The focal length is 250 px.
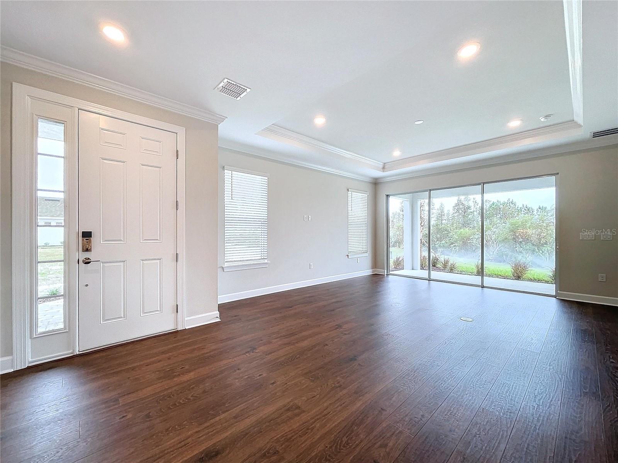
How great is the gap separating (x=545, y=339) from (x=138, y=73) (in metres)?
5.40

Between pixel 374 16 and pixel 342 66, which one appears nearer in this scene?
pixel 374 16

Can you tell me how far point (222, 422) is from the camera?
168 cm

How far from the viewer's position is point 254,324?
11.4 feet

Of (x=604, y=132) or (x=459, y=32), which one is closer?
(x=459, y=32)

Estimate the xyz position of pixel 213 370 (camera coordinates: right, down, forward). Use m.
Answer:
(-0.87, 1.28, 2.31)

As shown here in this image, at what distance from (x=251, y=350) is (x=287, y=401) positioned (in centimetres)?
94

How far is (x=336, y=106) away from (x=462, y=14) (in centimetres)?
186

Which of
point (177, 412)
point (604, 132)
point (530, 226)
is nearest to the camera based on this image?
point (177, 412)

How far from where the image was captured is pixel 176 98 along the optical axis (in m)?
3.13

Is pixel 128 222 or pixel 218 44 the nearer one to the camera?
pixel 218 44

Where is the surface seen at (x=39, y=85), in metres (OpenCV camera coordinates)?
(-2.62, -1.43, 2.46)

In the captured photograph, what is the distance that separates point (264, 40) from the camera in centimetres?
217

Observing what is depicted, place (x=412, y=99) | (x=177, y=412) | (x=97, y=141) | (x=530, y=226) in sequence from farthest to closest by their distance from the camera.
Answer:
(x=530, y=226), (x=412, y=99), (x=97, y=141), (x=177, y=412)

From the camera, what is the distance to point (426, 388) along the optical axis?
6.72 feet

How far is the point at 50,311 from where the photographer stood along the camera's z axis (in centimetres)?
249

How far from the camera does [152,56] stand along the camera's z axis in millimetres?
2369

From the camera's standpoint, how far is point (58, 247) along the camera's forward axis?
2541mm

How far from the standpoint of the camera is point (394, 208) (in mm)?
7648

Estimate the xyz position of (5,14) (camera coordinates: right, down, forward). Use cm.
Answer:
(-229, -163, 191)

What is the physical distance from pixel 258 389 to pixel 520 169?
640 centimetres

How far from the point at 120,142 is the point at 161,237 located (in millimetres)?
1163

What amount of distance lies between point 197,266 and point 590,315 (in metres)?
5.87
